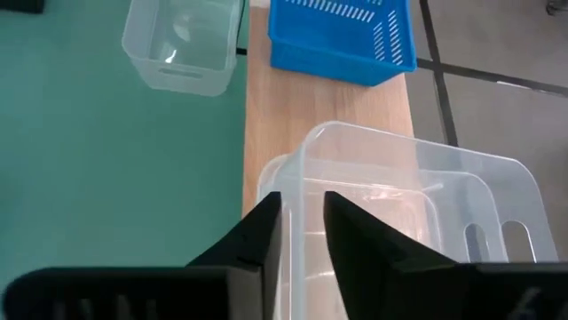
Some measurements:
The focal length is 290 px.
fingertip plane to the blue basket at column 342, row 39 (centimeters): 28.9
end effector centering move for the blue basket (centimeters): right by 6.2 and up by 7.0
